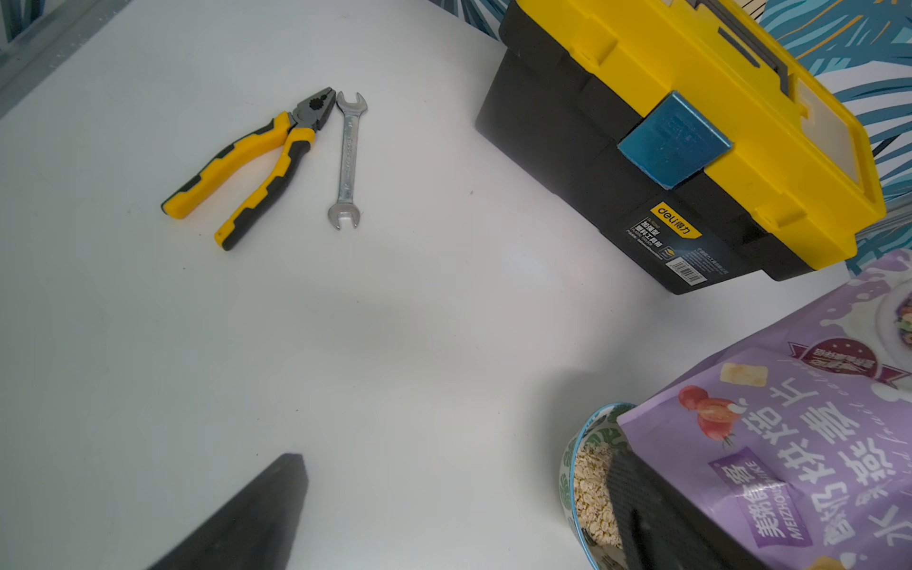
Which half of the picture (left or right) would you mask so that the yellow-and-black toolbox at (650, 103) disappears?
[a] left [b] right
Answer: [b] right
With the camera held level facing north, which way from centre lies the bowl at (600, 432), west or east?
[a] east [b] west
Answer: [a] east
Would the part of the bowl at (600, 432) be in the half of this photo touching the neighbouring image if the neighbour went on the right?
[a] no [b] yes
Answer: [b] yes
